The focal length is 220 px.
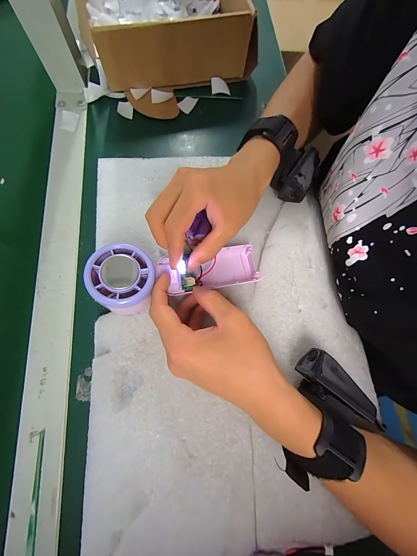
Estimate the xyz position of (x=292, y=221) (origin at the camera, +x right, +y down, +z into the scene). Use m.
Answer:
(0.100, -0.068, 0.267)

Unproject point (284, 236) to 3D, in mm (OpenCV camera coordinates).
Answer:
(88, -48, 258)

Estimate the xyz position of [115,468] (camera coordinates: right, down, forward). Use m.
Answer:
(-0.081, 0.166, 0.195)

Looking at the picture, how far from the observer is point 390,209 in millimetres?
184

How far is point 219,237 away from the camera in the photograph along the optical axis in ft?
0.67

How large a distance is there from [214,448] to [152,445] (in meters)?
0.06

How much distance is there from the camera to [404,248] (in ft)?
0.56

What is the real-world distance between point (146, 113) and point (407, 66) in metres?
0.29

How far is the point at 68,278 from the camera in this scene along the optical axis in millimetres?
249

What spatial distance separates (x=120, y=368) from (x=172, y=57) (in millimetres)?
387

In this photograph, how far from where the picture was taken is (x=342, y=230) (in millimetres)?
214

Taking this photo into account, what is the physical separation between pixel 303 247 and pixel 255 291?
7.5 centimetres

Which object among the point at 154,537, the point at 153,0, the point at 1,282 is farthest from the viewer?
the point at 1,282

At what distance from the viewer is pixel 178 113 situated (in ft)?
1.03

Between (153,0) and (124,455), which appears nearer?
(124,455)

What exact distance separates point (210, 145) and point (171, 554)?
17.25 inches

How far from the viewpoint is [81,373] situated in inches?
8.77

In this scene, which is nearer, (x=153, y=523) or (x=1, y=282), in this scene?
(x=153, y=523)

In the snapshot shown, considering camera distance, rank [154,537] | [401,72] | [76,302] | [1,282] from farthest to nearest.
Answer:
[1,282]
[76,302]
[154,537]
[401,72]

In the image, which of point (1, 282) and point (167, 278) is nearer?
point (167, 278)

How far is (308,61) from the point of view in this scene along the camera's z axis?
0.27m

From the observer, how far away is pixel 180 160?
28.6 cm

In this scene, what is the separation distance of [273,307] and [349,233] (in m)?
0.10
